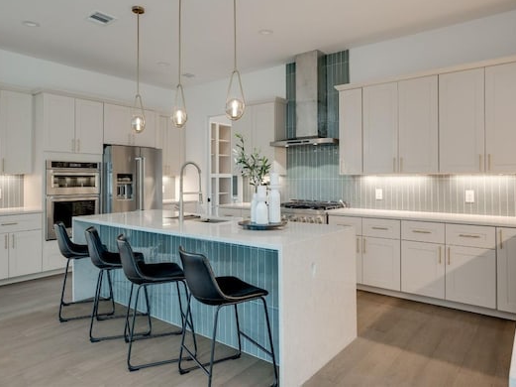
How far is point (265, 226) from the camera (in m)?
2.67
